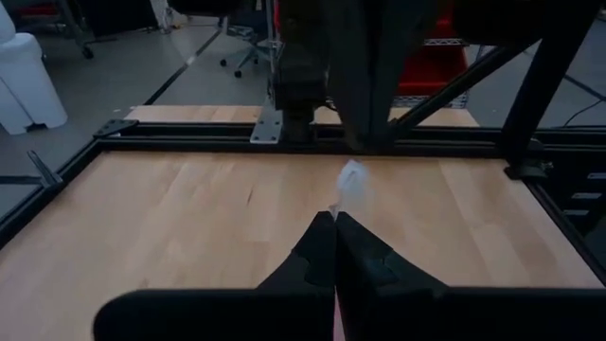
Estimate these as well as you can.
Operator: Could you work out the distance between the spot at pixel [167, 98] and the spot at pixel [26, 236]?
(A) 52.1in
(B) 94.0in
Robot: B
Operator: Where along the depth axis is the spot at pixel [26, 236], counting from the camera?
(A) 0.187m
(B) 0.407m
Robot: B
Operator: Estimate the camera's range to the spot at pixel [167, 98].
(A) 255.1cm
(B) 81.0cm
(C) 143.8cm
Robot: A
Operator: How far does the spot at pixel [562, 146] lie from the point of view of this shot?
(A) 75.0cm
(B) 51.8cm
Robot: B
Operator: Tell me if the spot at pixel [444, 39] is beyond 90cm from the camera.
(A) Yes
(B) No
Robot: A
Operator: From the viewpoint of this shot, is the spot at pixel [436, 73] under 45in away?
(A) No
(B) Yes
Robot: A
